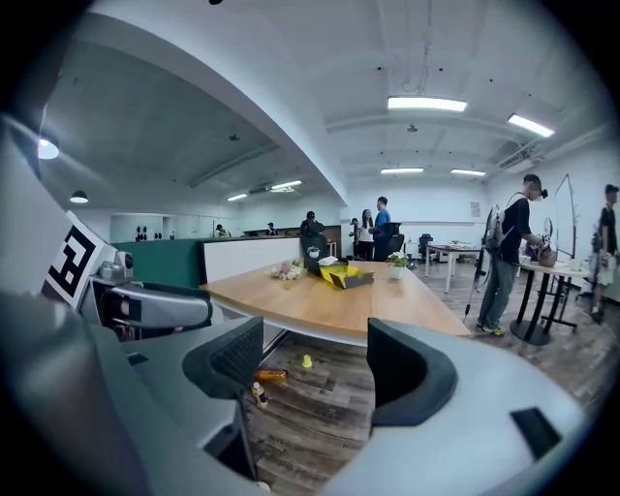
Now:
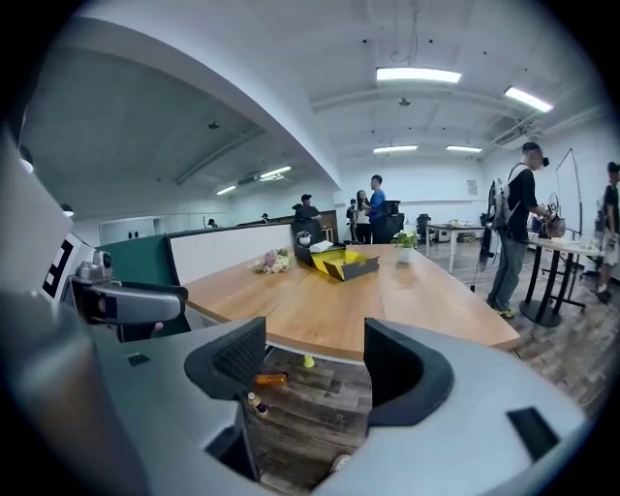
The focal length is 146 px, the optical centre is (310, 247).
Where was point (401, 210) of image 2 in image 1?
[402, 231]
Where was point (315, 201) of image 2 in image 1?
[321, 217]
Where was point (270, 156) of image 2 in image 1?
[283, 169]
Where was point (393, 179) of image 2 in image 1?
[399, 199]
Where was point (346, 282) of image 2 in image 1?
[347, 290]
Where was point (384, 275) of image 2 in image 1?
[377, 288]
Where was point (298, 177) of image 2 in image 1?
[308, 191]
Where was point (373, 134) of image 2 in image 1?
[382, 155]
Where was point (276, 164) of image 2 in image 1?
[287, 177]
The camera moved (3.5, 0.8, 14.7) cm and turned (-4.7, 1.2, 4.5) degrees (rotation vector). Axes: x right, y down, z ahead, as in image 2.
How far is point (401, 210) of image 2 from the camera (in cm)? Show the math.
Same point in image 1: (402, 231)
Lens distortion: too large to triangulate
Depth ≈ 439.9 cm
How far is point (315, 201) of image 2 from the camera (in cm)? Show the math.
Same point in image 1: (321, 217)
Lens distortion: small
Without the rotation = (321, 217) rotated by (4.7, -1.2, -4.5) degrees = (315, 204)
Shift in y = 204 - 201 = 3 px, too small to triangulate
Depth ≈ 546.8 cm
